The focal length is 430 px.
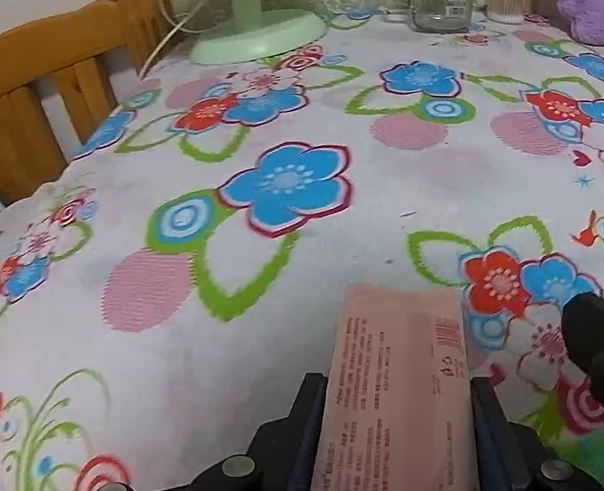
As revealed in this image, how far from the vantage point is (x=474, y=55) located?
39.7 cm

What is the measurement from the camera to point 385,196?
0.794 feet

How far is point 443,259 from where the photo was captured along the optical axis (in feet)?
0.659

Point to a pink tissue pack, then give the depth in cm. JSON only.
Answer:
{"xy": [398, 409], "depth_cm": 10.0}

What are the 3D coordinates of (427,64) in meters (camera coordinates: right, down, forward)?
(0.114, -0.178, 0.380)

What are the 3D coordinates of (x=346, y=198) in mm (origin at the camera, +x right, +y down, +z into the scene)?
(25, -27, 246)

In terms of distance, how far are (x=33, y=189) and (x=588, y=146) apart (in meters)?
0.938

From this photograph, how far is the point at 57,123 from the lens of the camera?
70.7cm

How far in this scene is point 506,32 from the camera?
1.501 ft

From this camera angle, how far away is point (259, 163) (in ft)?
0.950

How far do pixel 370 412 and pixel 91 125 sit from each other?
758 millimetres

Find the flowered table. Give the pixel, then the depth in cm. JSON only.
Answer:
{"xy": [319, 122], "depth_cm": 32.1}

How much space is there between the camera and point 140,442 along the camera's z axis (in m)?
0.158

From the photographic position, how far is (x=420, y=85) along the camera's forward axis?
1.150 ft

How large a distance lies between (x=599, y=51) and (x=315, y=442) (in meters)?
0.560

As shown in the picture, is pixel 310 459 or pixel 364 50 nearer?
pixel 310 459

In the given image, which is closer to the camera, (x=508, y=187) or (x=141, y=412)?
(x=141, y=412)

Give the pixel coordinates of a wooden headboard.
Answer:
(4, 115)

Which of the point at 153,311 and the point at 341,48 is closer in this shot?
the point at 153,311

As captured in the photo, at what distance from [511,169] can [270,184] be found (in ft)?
0.497
